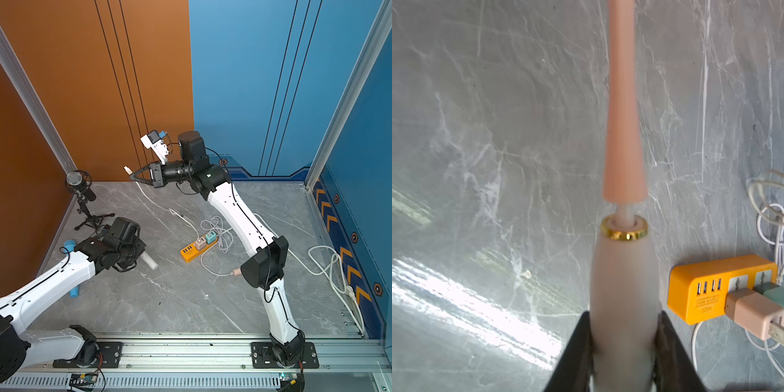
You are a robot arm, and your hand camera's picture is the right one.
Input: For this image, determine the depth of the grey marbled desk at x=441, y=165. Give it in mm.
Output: 178 mm.
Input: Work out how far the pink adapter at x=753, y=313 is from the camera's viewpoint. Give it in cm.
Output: 22.1 cm.
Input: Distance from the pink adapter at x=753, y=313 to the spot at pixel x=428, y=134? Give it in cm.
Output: 31.5 cm.
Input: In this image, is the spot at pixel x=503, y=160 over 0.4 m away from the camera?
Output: No.
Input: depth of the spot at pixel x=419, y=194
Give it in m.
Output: 0.177 m.
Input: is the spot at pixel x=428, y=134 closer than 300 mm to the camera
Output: Yes.
